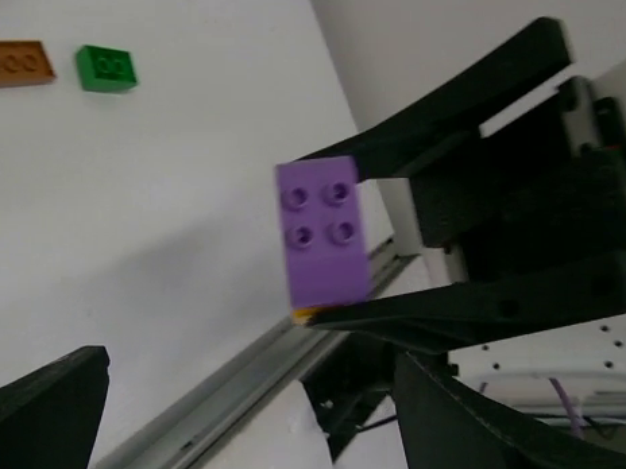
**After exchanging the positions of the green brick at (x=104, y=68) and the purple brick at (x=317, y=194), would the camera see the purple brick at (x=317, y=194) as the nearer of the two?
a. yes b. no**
b.

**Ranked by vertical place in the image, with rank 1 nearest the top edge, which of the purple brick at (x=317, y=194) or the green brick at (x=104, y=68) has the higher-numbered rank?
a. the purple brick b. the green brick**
a.

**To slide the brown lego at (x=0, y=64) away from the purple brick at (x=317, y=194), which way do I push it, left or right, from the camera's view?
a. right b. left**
b.

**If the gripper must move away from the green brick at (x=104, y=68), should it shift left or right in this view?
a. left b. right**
b.

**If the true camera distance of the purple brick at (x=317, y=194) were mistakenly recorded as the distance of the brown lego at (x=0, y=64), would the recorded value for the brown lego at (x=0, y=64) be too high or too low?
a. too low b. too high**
a.

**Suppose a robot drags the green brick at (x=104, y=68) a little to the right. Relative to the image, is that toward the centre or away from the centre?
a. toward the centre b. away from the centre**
a.

